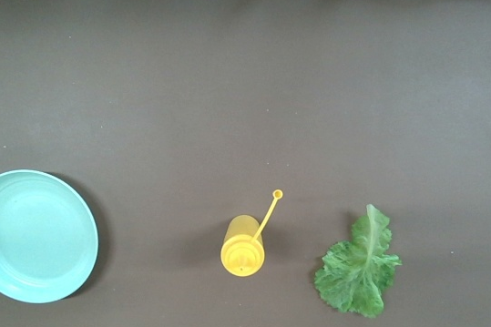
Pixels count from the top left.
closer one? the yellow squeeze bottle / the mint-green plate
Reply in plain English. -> Looks like the yellow squeeze bottle.
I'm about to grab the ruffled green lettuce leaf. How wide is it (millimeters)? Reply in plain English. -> Roughly 103 mm.
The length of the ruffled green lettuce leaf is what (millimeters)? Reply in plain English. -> 157 mm end to end.
